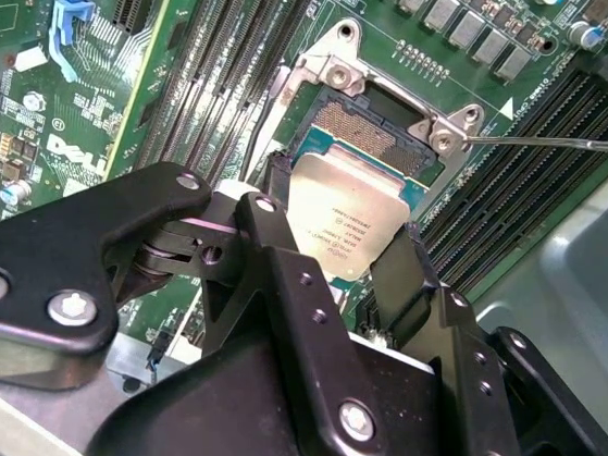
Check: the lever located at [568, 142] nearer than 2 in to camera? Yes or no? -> no
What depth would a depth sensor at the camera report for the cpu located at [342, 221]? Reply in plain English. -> Roughly 6 in from the viewpoint.
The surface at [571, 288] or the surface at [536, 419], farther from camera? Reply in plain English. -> The surface at [571, 288] is the more distant one.
